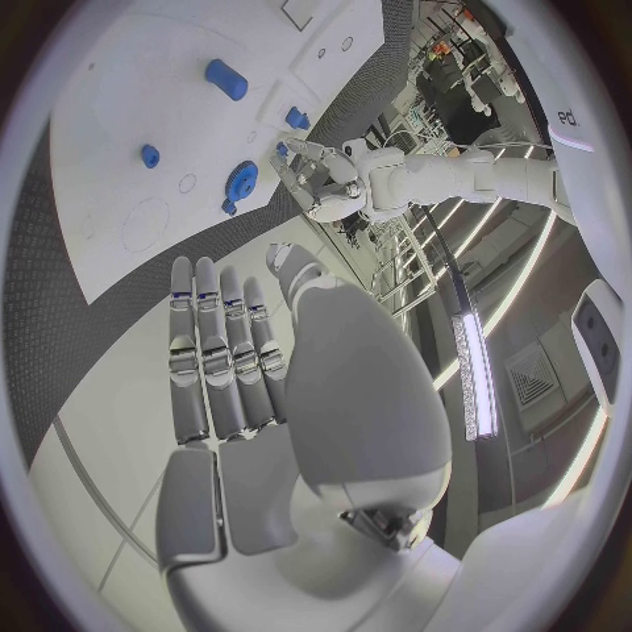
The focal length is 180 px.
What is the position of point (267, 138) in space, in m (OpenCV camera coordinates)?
(-0.066, -0.221, 0.222)

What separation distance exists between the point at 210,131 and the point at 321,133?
292 mm

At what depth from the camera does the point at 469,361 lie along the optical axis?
1.461 ft

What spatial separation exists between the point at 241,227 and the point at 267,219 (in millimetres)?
134

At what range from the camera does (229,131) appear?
0.516 feet

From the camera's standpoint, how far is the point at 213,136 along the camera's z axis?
0.477 ft

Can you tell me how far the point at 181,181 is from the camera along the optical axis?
0.511 ft

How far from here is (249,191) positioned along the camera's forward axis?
26.4 centimetres

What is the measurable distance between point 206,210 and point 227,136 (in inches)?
4.29

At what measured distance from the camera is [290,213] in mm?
661

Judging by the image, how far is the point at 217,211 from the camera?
26.9 centimetres

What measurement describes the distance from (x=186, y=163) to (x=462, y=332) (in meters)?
0.797

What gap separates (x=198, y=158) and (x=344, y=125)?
394 mm

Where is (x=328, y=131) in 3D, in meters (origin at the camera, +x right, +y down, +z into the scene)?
(0.044, -0.351, 0.335)

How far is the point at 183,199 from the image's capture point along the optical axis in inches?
7.14

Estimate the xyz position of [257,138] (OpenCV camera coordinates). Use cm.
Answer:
(-7.7, -20.7, 20.6)

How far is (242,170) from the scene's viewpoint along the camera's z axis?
226 mm
